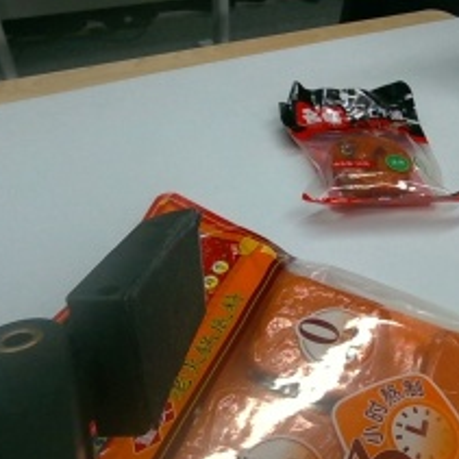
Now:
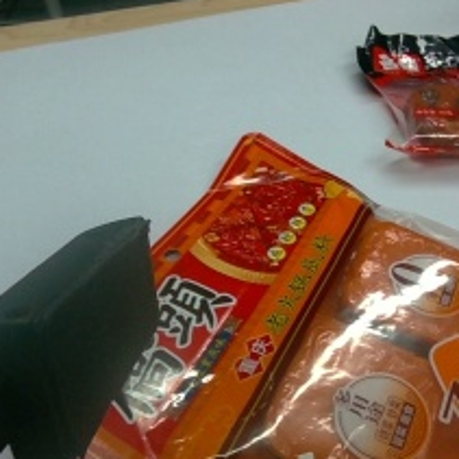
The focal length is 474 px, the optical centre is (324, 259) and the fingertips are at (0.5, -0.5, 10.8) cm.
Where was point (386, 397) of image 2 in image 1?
out of view
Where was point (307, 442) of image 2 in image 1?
out of view
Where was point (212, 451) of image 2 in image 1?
out of view
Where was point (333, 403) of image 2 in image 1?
out of view
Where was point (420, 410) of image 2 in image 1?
out of view
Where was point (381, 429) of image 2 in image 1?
out of view
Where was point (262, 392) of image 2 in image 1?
out of view
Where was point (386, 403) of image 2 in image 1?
out of view
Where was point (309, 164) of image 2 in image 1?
[226, 220]
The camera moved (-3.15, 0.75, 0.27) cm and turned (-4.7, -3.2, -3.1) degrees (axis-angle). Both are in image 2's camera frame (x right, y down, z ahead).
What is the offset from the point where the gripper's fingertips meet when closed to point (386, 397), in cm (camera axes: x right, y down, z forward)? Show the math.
Same point in image 1: out of view, so can't triangulate
Depth by eye ≈ 17.7 cm
Right of the camera = (x - centre x) * depth / focal length = (386 - 324) * 17.7 / 474 = 2.3 cm
Down from the camera = (y - centre y) * depth / focal length = (397 - 259) * 17.7 / 474 = 5.2 cm
From the fingertips = (right, down, depth) - fingertips = (2.3, 5.2, 17.7) - (0.5, -0.5, 10.8) = (1.8, 5.7, 6.9) cm
Is that point where the fingertips would close? no
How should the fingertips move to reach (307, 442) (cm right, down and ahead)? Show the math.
Same point in image 1: out of view, so can't triangulate
Depth by eye ≈ 16.6 cm
Right of the camera = (x - centre x) * depth / focal length = (307 - 324) * 16.6 / 474 = -0.6 cm
Down from the camera = (y - centre y) * depth / focal length = (442 - 259) * 16.6 / 474 = 6.4 cm
From the fingertips = (right, down, depth) - fingertips = (-0.6, 6.4, 16.6) - (0.5, -0.5, 10.8) = (-1.1, 6.9, 5.8) cm
Is that point where the fingertips would close? no
